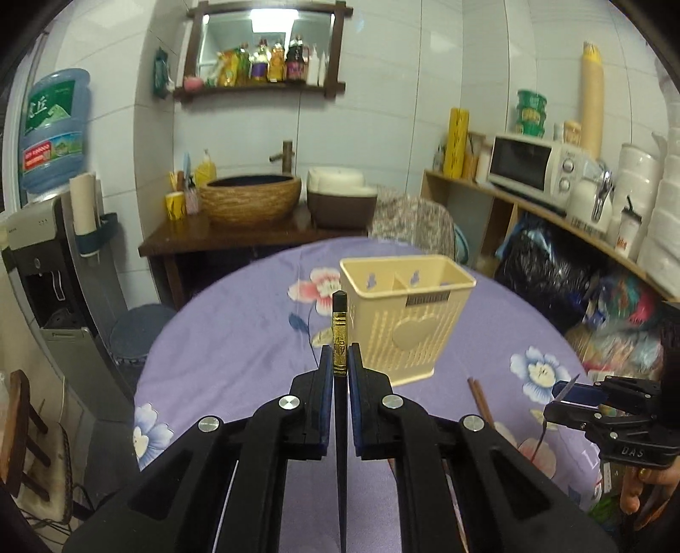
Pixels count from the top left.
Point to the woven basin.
(x=251, y=197)
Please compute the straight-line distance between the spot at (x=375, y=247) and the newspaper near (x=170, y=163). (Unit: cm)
not found
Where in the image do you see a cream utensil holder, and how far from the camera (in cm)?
(x=407, y=314), 25.3cm
